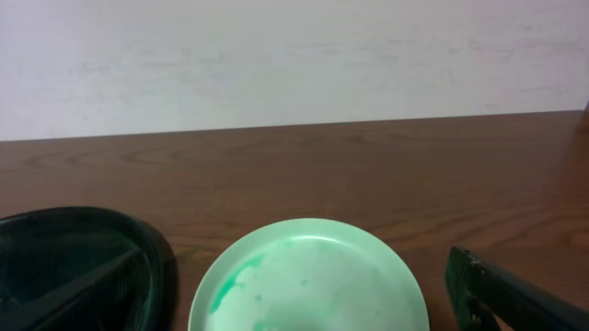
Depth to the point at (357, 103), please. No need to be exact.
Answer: 60 cm.
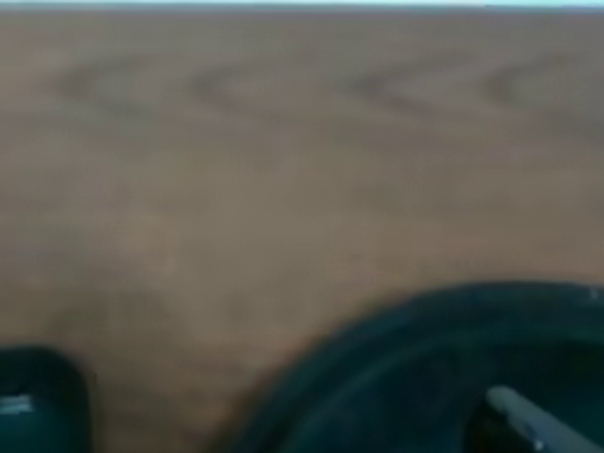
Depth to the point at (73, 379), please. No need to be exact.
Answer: 32 cm.
